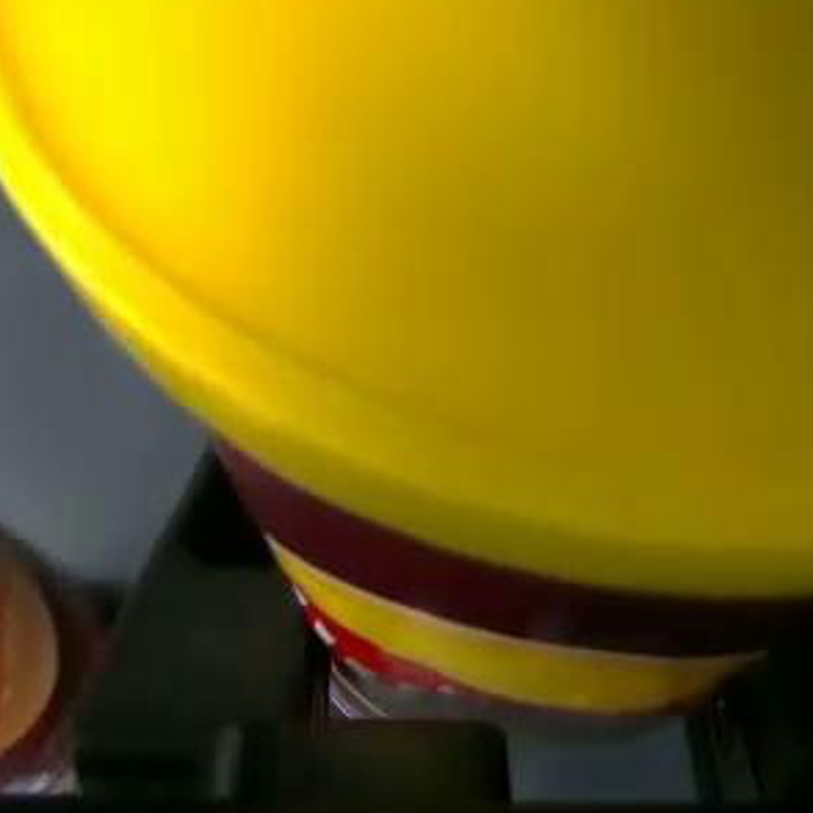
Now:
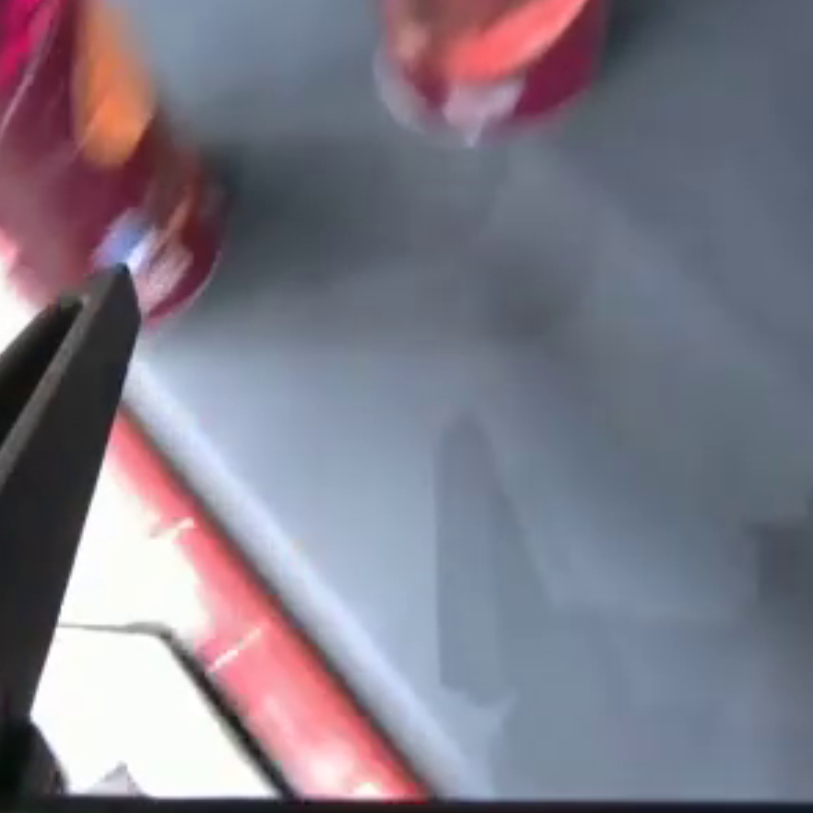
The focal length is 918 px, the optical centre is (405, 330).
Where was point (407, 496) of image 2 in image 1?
out of view
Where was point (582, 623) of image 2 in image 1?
out of view
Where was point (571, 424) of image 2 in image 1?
out of view
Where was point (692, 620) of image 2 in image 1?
out of view
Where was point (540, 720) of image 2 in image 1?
out of view
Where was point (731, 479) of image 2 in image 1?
out of view
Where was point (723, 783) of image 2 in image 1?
out of view
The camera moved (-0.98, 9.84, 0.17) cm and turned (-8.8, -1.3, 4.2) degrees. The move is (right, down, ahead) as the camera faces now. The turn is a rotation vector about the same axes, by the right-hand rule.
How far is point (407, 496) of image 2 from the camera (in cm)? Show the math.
Match in image 1: out of view, so can't triangulate
Depth by eye ≈ 22.9 cm
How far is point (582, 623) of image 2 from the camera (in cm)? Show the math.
Match in image 1: out of view, so can't triangulate
Depth by eye ≈ 21.6 cm
